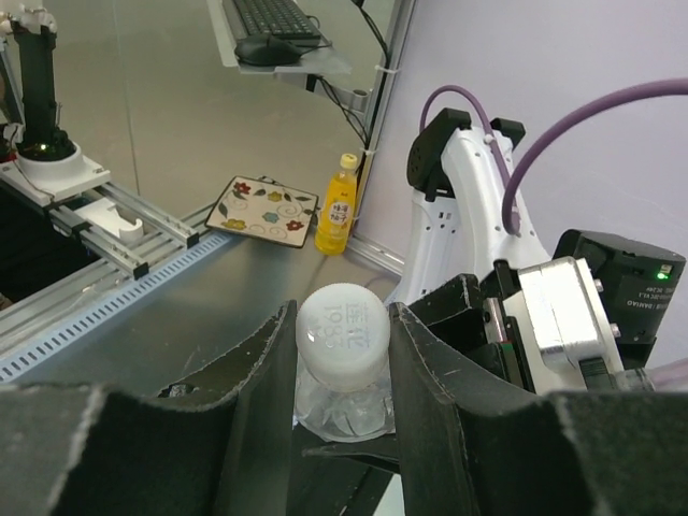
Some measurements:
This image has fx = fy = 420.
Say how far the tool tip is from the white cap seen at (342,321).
1.0 cm
